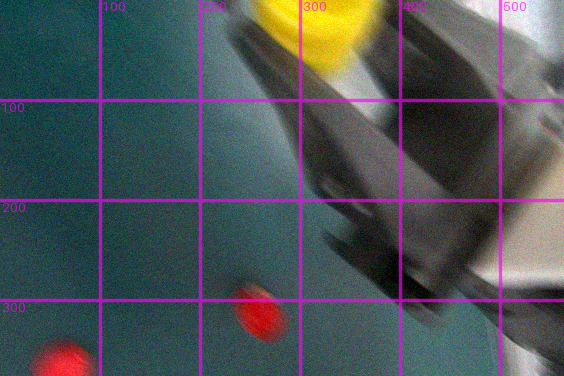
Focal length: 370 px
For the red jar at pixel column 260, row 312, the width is 1.3 inches.
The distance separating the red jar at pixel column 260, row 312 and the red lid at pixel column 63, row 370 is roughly 5.8 inches.
